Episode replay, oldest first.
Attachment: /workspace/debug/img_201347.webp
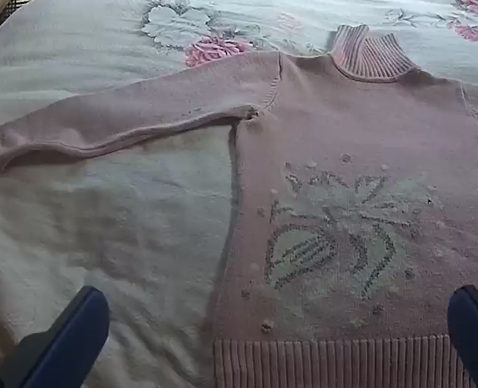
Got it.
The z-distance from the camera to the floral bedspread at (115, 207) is 477 mm.
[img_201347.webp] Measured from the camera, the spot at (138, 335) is 409 mm away.
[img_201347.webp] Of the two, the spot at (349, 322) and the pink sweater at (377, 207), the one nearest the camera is the spot at (349, 322).
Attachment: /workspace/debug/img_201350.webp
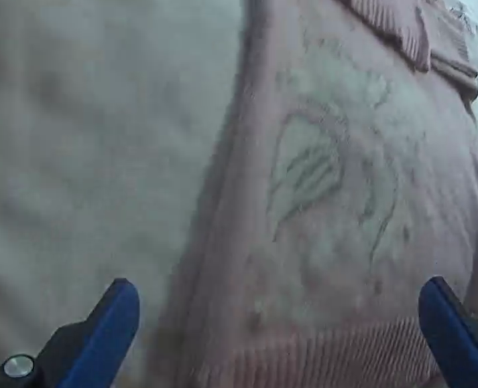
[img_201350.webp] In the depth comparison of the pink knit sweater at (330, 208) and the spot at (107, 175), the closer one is the spot at (107, 175).
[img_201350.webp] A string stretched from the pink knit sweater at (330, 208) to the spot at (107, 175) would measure 164 mm.
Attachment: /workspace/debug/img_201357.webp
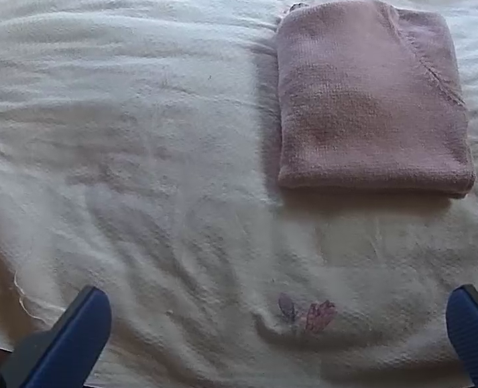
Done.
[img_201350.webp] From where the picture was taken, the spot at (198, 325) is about 181 mm away.
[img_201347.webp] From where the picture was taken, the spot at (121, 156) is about 519 mm away.
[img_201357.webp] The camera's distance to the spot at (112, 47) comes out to 484 mm.
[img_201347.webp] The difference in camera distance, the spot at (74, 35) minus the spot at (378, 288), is 254 mm.
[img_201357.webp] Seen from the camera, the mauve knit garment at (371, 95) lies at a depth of 412 mm.
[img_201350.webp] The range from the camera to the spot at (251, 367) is 214 mm.
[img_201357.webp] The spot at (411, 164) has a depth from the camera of 391 mm.
